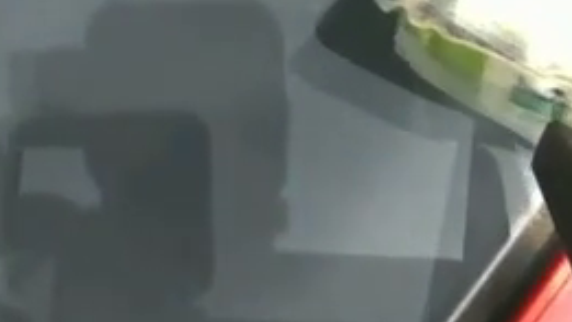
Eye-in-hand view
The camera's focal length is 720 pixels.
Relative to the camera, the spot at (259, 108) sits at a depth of 6.1 inches.
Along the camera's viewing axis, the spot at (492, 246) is 5.6 inches out.
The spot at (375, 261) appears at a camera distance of 5.7 inches.
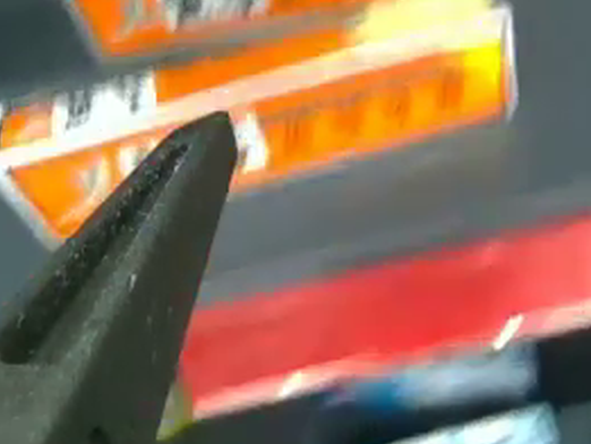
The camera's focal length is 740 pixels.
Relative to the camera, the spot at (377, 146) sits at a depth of 12.1 inches.
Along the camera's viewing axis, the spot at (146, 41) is 15.5 inches out.
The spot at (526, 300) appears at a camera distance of 11.0 inches.
